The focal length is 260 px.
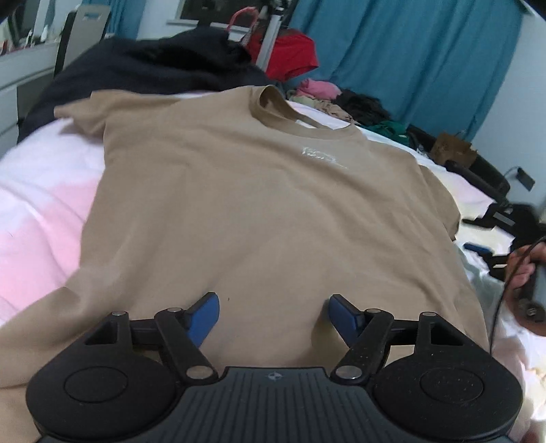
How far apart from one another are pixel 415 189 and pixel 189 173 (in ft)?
1.02

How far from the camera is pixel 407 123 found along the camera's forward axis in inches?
57.54

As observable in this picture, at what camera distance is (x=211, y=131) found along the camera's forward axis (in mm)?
275

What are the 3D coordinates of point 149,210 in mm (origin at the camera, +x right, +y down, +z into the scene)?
(-98, -21, 181)

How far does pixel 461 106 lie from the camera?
1.35 m

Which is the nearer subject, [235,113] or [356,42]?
[235,113]

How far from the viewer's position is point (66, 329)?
10.0 centimetres

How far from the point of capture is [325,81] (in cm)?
124.0

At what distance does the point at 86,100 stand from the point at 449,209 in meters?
0.57

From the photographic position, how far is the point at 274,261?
17.9cm

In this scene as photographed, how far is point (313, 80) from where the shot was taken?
3.954 feet

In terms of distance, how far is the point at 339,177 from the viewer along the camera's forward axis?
10.91 inches

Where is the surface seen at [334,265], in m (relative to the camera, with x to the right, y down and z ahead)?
(0.046, 0.022, 0.192)

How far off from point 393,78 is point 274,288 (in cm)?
171.6

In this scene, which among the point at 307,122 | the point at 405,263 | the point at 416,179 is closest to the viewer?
the point at 405,263

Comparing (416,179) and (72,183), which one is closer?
(72,183)

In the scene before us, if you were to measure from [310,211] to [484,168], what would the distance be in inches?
70.99

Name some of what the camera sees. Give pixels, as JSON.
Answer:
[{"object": "bed", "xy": [38, 191]}]
